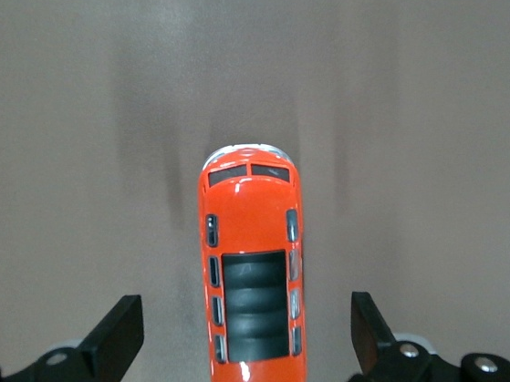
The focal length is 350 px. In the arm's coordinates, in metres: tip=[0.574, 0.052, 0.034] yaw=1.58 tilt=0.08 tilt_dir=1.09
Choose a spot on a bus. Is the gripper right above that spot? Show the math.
Bus: at (250, 263)
Spot straight below the gripper: (248, 300)
Gap right in the image ≈ 0.001 m
Gap up in the image ≈ 0.024 m
Image right, in the arm's axes = (cos(yaw), sin(yaw)) = (cos(1.58), sin(1.58)) = (-0.009, 1.000)
Image up, in the arm's axes = (-sin(yaw), cos(yaw)) = (-1.000, -0.009)
Move = gap right × image right + gap up × image up = 0.001 × (-0.009, 1.000) + 0.024 × (-1.000, -0.009) = (-0.024, 0.001) m
Target = tip + move = (0.574, 0.052) + (-0.024, 0.001) = (0.550, 0.053) m
Distance to move = √((-0.024)² + 0.001²) = 0.024 m
Lined up (within 0.02 m)? 0.024 ≥ 0.02, so no
